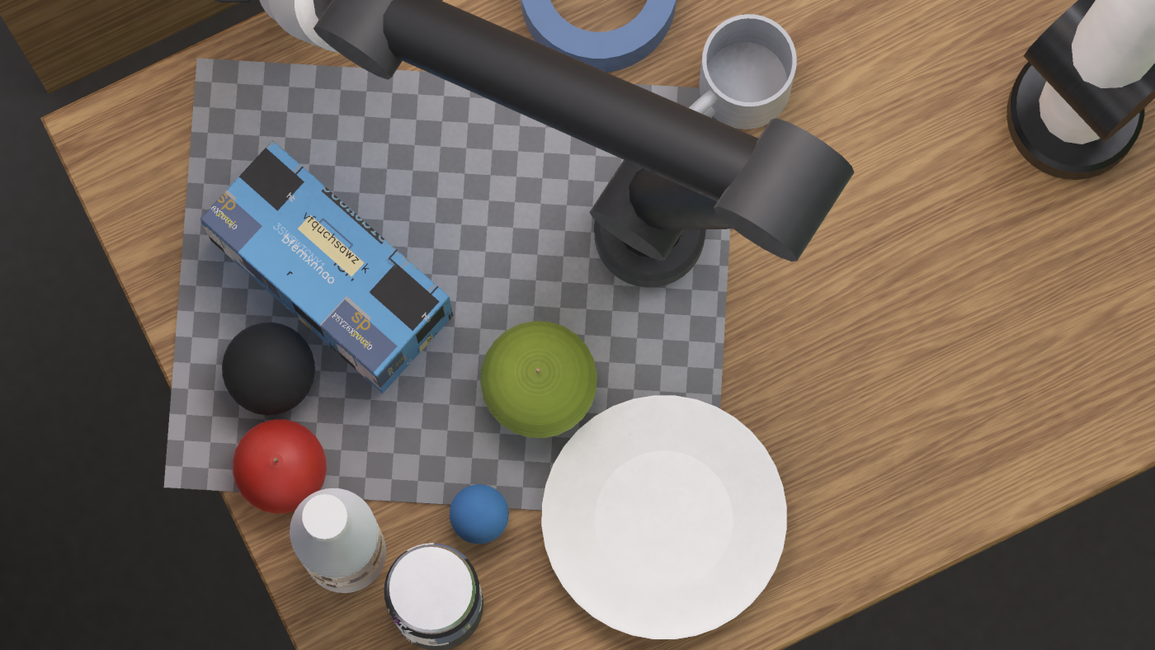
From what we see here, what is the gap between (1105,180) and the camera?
301.6cm

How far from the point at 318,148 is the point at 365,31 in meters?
0.32

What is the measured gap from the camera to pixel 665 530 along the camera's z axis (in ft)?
9.74

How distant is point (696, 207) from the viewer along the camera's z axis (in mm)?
2685

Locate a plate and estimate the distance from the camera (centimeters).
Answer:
(664,517), 297.1 centimeters

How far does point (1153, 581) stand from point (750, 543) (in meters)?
1.05

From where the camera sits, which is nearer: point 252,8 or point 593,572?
point 593,572

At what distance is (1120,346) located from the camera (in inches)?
117.97

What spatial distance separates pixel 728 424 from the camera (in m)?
2.97

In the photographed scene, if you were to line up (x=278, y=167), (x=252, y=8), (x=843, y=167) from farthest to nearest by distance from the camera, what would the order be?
(x=252, y=8)
(x=278, y=167)
(x=843, y=167)

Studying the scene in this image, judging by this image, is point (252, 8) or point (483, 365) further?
point (252, 8)

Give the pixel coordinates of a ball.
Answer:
(478,514)

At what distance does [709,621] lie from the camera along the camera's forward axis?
2.94 metres

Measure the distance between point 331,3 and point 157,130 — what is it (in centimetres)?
33.3

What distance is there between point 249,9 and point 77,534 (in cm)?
53.7

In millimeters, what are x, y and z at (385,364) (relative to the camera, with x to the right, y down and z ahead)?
(-135, 28, 2902)

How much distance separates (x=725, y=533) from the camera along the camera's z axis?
2.97m

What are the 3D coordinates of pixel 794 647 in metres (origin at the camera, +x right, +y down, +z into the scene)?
(0.205, 0.306, 3.907)

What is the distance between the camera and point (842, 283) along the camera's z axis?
300.4 centimetres
